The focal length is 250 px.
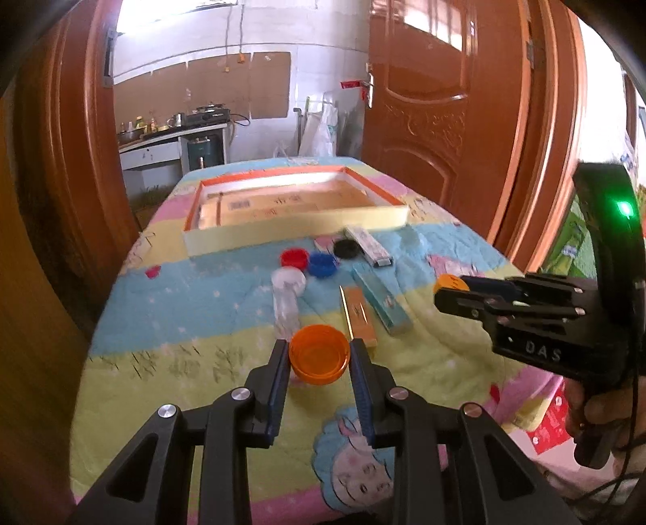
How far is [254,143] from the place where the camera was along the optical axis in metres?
1.838

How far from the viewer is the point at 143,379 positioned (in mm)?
139

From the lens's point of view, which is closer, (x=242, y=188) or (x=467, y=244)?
(x=467, y=244)

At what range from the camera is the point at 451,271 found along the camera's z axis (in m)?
0.264

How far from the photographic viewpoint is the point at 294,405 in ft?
0.473

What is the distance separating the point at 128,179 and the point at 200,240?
184.9 centimetres

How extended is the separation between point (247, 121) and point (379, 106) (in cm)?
132.5

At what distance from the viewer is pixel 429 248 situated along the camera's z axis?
0.985ft

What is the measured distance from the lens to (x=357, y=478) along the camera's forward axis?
0.107 m

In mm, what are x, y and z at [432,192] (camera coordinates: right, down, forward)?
(384, -310, 751)

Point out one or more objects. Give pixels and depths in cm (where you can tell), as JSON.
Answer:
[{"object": "gold box", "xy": [357, 319], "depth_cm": 18.3}, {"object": "open-side-up orange cap", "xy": [319, 360], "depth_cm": 11.1}, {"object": "shallow orange-rimmed tray", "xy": [293, 223], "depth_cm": 28.3}, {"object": "white box", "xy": [368, 246], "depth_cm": 27.5}, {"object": "teal box", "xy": [382, 301], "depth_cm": 20.7}, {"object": "clear bottle", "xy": [286, 307]}]

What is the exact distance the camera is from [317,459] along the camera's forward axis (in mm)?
117

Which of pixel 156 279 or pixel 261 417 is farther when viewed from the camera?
pixel 156 279

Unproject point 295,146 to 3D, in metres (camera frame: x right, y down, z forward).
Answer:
(-0.225, -1.203, 1.955)

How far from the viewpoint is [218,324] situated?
0.626 feet

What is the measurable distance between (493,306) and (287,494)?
0.509 ft

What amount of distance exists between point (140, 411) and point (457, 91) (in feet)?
3.041

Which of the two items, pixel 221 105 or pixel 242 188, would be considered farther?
pixel 221 105
